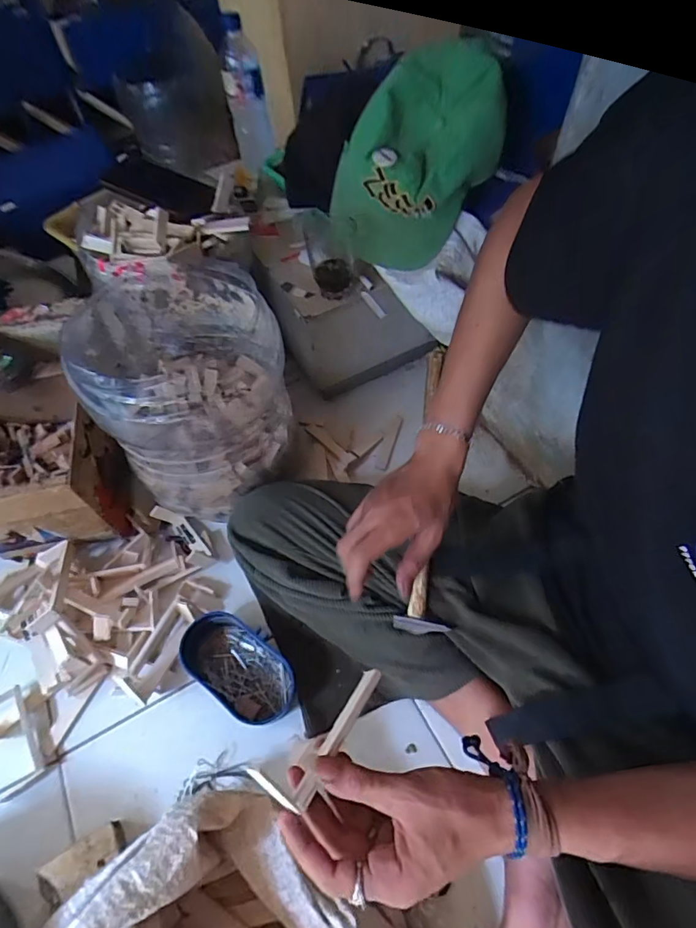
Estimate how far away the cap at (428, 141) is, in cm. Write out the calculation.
Opposite edges: (489, 50), (353, 255)
Physical size: about 33.9 cm
Size in pixels = sqrt((489 - 353)^2 + (255 - 50)^2) = 246 px
Focal length: about 480 px
Depth = focal length * physical size / size in pixels = 480 * 33.9 / 246 = 66.1 cm
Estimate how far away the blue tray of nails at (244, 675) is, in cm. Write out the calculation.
Opposite edges: (192, 623), (287, 714)
Physical size: about 16.6 cm
Size in pixels = sqrt((287 - 192)^2 + (714 - 623)^2) = 132 px
Depth = focal length * physical size / size in pixels = 480 * 16.6 / 132 = 60.4 cm
